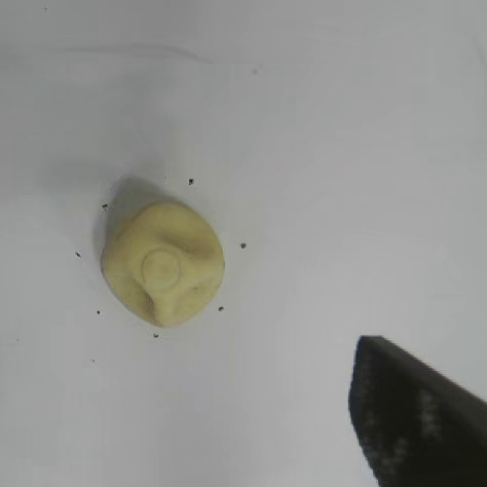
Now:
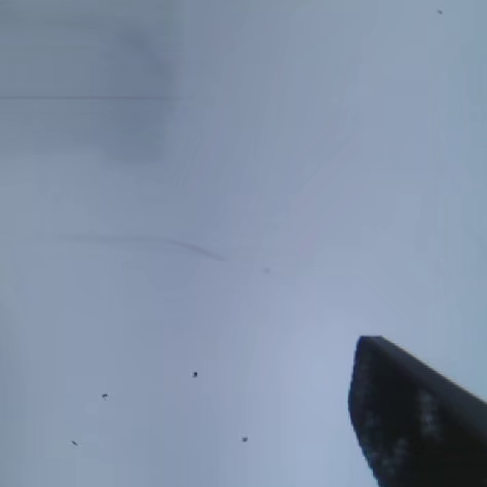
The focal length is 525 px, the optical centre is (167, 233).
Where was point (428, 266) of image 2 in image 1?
[421, 50]
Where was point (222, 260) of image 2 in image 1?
[212, 55]
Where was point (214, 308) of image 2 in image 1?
[206, 105]
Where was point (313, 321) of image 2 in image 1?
[306, 112]
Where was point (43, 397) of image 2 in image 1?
[44, 200]
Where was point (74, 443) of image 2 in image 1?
[76, 245]
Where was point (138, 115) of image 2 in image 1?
out of view
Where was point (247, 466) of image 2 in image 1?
[246, 264]
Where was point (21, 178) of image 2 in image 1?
out of view
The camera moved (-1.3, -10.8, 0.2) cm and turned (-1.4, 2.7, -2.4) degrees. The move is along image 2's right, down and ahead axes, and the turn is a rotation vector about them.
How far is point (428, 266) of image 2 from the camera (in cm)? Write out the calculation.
Match in image 1: (421, 50)
Lens distortion: small
Without the rotation = (421, 50) rotated by (1.4, -2.7, 2.4) degrees = (401, 50)
Shift in y = 50 - 266 = -216 px
Pixels from centre = 50 - 233 = -183 px
Depth = (focal length * move down - pixels from centre * move ahead) / shift = (525 * (-10.8) - (-183) * 0.2) / (-216) = (-5670 - (-36.6)) / (-216) = -5633.4 / (-216) = 26.1 cm
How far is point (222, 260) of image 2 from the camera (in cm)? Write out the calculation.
Match in image 1: (212, 55)
Lens distortion: small
Without the rotation = (212, 55) rotated by (1.4, -2.7, 2.4) degrees = (195, 43)
Shift in y = 43 - 260 = -217 px
Pixels from centre = 43 - 233 = -190 px
Depth = (focal length * move down - pixels from centre * move ahead) / shift = (525 * (-10.8) - (-190) * 0.2) / (-217) = (-5670 - (-38)) / (-217) = -5632 / (-217) = 26.0 cm
